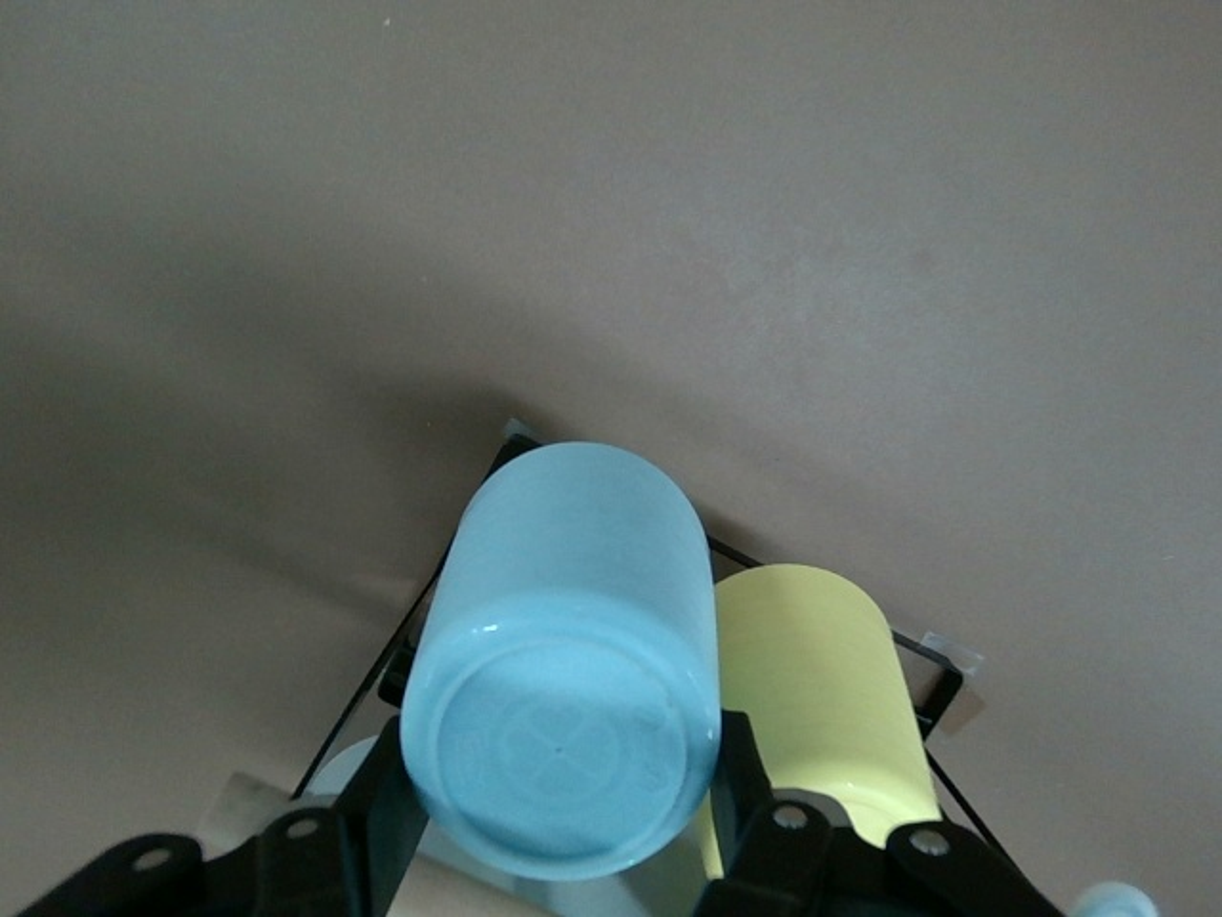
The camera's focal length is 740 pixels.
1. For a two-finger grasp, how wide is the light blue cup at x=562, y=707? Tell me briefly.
Around 0.054 m across.
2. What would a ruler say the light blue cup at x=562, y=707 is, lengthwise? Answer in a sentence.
It's 0.096 m long.
